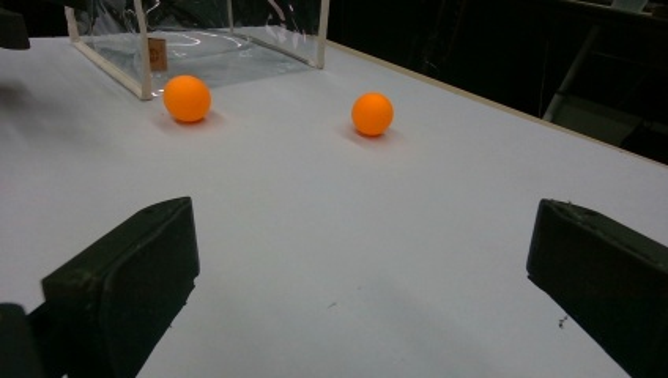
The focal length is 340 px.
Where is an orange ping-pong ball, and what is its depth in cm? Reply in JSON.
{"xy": [186, 96], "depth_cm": 29.1}
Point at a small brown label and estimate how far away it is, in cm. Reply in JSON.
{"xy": [156, 43], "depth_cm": 32.3}
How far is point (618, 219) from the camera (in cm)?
27.6
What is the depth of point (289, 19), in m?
0.465
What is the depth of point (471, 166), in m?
0.316
